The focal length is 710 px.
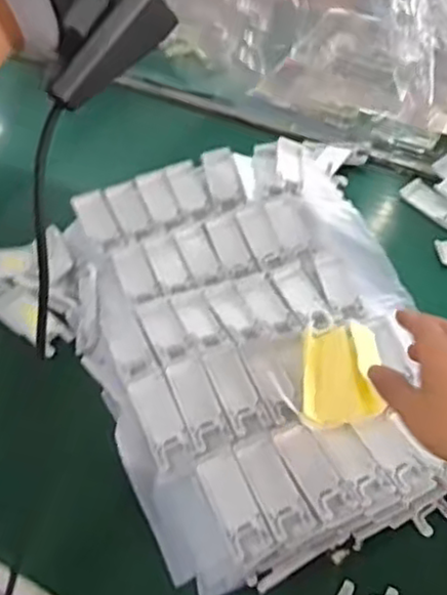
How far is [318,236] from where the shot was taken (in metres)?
0.922

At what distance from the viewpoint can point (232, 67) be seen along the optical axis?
1305mm

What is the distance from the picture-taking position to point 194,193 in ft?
3.231

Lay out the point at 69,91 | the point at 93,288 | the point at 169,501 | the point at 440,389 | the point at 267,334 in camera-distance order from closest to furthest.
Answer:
the point at 69,91
the point at 440,389
the point at 169,501
the point at 267,334
the point at 93,288

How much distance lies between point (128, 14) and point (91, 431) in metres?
0.594

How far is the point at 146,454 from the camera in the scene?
28.72 inches

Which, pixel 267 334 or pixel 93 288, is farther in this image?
pixel 93 288

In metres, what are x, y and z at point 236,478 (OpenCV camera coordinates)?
(0.014, 0.176, 0.696)

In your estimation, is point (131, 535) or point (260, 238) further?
point (260, 238)

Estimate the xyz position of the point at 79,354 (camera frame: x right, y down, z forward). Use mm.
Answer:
(-176, 71, 917)

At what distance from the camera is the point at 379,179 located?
3.486ft

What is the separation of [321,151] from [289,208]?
208 millimetres

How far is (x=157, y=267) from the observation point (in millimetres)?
910

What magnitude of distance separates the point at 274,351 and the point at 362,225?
0.771ft

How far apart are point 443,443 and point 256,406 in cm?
32.7

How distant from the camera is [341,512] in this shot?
666 mm

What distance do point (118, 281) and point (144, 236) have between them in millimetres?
81

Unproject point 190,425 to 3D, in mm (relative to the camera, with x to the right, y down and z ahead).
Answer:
(-32, 130, 734)

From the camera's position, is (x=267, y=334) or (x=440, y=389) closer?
(x=440, y=389)

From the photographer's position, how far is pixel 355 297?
2.804ft

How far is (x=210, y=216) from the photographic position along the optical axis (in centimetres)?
95.4

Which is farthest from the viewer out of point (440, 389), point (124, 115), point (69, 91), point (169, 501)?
point (124, 115)

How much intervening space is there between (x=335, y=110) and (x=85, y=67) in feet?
3.005
